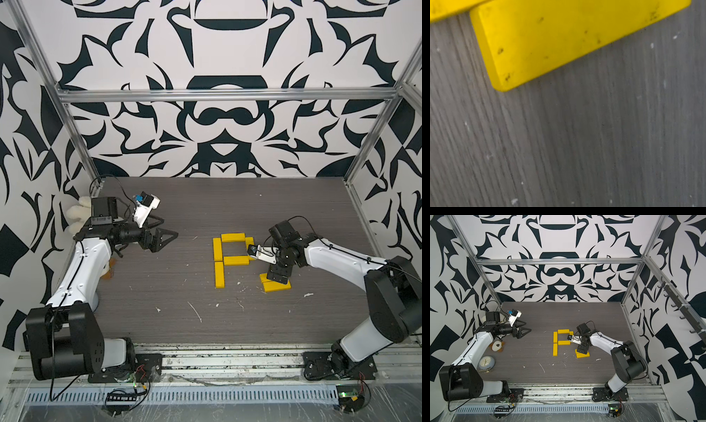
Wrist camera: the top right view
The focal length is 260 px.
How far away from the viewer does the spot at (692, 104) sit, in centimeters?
16.5 cm
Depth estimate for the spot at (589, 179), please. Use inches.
5.4 in
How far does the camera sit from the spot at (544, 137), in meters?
0.119 m
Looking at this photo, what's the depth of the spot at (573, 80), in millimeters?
122 mm
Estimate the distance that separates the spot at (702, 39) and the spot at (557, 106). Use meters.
0.083 m
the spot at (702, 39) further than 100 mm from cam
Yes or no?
Yes
